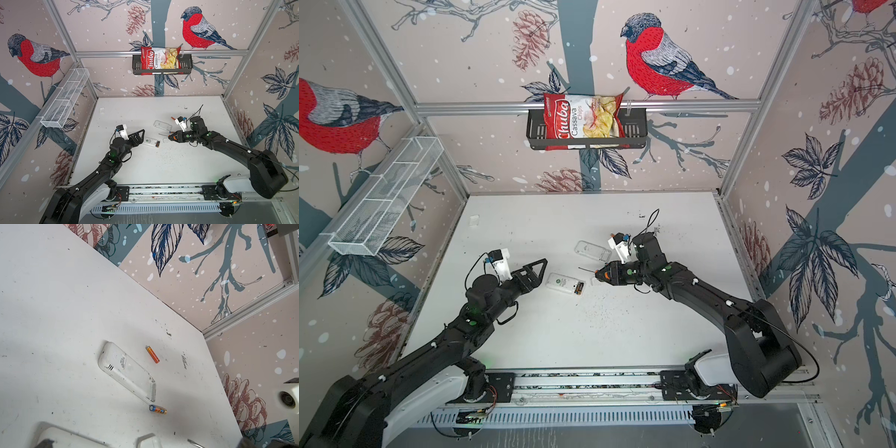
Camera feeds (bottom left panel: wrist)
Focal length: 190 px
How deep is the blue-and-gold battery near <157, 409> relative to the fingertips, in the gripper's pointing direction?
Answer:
0.200 m
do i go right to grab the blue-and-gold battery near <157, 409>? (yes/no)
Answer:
yes
